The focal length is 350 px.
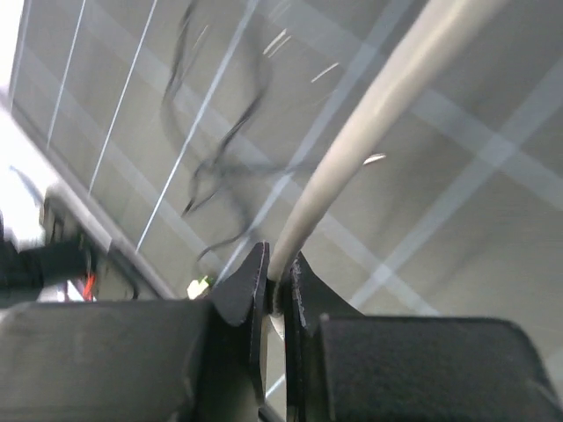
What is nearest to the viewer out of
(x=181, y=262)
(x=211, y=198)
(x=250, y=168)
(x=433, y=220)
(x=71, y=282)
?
(x=433, y=220)

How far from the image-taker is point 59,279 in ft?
1.28

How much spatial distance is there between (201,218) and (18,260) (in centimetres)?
20.9

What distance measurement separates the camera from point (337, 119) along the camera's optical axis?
252mm

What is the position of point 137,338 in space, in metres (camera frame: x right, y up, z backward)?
(-0.014, -0.012, -0.032)

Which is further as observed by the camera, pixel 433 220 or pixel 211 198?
pixel 211 198

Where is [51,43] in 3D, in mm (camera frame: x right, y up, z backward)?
(-281, 203, -415)

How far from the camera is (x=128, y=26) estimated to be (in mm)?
345

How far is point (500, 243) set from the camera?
21.2 centimetres

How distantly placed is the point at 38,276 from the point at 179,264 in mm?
158

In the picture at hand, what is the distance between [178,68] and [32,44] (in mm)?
262

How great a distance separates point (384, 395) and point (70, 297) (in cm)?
49.0

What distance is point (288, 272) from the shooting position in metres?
0.11

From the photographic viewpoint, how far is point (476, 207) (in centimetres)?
21.6

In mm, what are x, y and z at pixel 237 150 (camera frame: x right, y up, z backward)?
(-39, 52, -301)

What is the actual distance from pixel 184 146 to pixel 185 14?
0.12 m

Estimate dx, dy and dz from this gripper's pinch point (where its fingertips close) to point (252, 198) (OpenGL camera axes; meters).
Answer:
(-0.024, 0.029, -0.152)

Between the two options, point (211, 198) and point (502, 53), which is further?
point (211, 198)

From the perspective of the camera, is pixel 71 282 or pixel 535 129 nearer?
pixel 535 129

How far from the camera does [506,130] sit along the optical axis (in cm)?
20.2

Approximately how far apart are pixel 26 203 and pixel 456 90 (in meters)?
0.56

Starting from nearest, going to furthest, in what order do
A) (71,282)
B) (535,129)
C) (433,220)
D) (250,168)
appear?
(535,129) < (433,220) < (250,168) < (71,282)

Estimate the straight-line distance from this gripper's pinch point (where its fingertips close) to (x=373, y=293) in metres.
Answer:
0.14

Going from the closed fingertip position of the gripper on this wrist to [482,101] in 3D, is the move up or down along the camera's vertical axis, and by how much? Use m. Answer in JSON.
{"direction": "up", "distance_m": 0.084}

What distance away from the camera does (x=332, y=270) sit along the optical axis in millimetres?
273

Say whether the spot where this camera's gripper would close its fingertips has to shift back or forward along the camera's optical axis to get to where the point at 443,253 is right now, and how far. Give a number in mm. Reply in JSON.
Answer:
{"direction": "forward", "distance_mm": 80}

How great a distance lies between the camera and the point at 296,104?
0.875 ft
